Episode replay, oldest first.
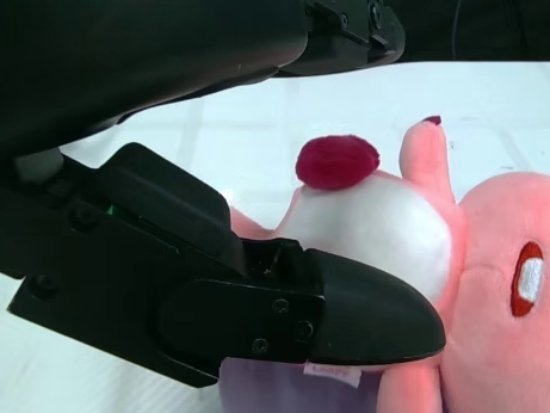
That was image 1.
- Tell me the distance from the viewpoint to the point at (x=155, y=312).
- approximately 3.5 inches
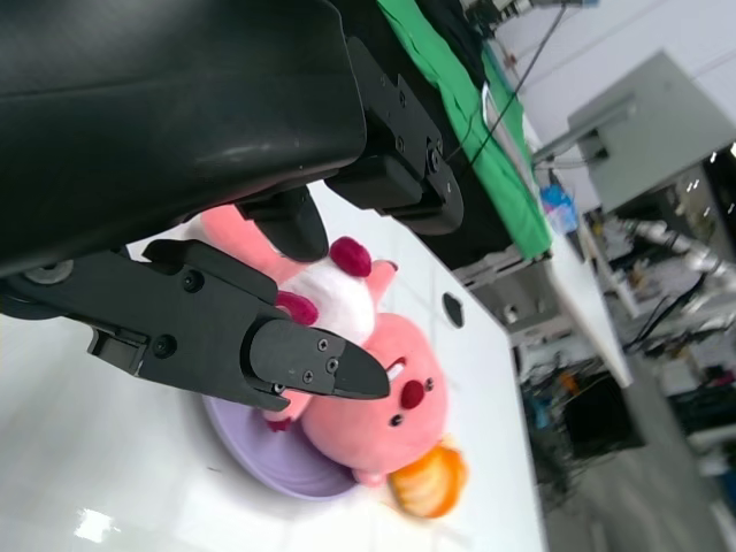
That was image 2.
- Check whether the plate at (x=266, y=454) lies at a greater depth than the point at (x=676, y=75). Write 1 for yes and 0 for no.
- 0
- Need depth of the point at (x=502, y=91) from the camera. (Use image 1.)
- approximately 18.0 inches
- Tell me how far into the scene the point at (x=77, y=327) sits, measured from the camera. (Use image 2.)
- approximately 10.3 inches
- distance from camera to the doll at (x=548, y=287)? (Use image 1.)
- approximately 6.7 inches
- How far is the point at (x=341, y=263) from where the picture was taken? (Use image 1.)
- approximately 4.1 inches
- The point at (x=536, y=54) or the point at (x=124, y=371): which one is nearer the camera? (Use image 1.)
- the point at (x=124, y=371)
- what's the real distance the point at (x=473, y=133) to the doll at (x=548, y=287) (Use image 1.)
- approximately 10.3 inches
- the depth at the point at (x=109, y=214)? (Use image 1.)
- approximately 3.2 inches
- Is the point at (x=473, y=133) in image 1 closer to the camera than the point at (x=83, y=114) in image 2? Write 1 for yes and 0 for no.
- 0
